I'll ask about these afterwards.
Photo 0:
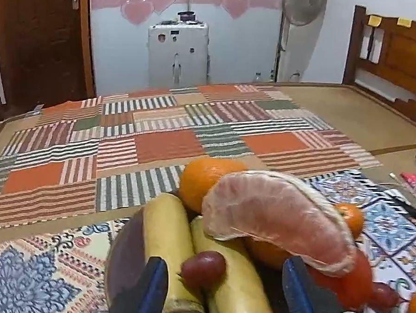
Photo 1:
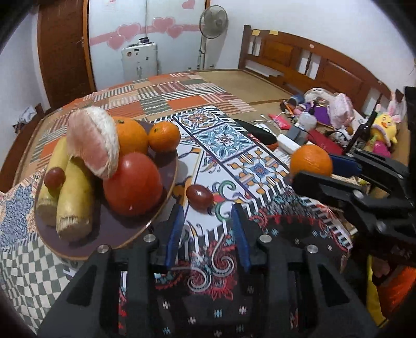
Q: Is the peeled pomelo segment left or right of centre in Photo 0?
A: Right.
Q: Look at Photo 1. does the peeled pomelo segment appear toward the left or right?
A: Left.
